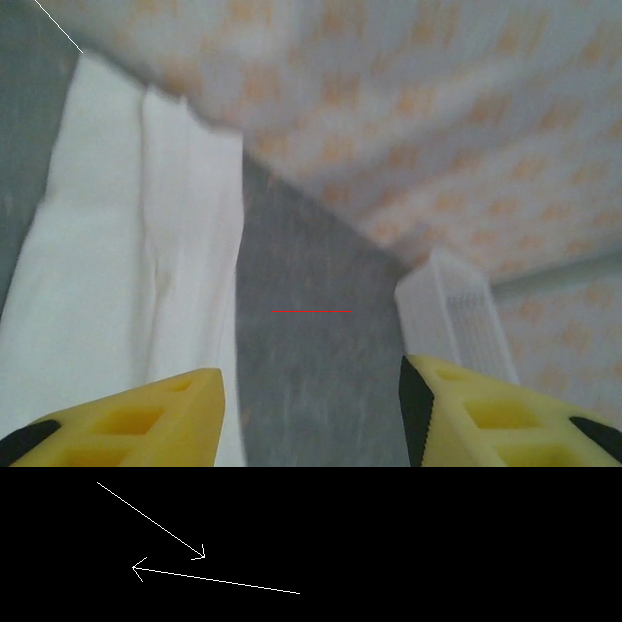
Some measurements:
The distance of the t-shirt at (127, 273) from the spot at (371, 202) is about 40.6cm.
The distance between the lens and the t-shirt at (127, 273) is 35.2cm.
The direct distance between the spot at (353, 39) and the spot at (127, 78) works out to 25.6cm.
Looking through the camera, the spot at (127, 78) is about 43.0cm away.
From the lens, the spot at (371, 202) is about 63.8cm away.
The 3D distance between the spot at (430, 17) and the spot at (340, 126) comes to 16.4cm.
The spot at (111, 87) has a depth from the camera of 41.0cm.
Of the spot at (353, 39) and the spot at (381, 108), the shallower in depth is the spot at (353, 39).
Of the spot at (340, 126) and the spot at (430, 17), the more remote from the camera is the spot at (340, 126).
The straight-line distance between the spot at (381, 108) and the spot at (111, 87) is 31.4cm.
